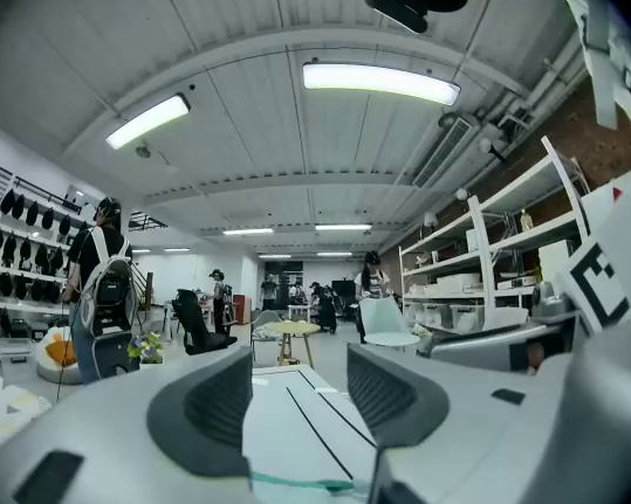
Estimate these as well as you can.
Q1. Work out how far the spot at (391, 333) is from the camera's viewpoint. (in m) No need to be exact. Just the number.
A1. 1.6

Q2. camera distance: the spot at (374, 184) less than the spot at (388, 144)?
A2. No

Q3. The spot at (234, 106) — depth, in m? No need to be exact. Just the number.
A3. 1.4

